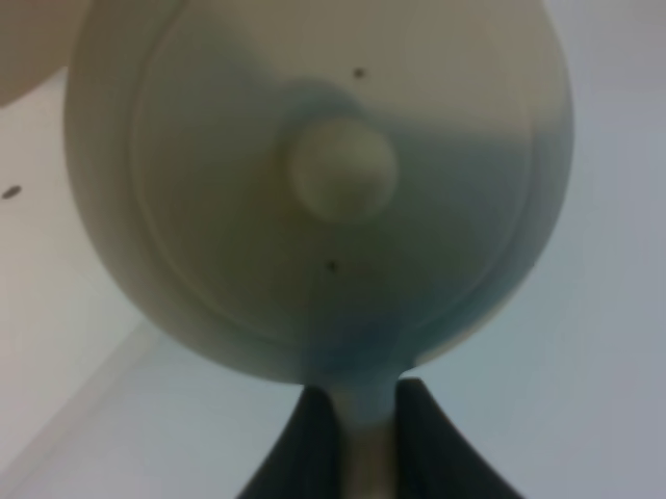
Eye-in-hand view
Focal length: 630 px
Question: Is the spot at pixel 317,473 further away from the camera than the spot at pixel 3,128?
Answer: no

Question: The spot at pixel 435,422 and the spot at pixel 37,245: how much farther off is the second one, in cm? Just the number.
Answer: 16.3

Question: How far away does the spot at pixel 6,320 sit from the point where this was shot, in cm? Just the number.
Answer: 28.9

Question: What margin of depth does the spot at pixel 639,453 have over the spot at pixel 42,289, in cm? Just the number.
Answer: 8.4

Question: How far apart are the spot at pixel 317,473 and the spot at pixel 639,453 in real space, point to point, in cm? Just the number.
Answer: 35.0

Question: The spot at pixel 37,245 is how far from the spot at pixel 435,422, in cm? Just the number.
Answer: 21.5

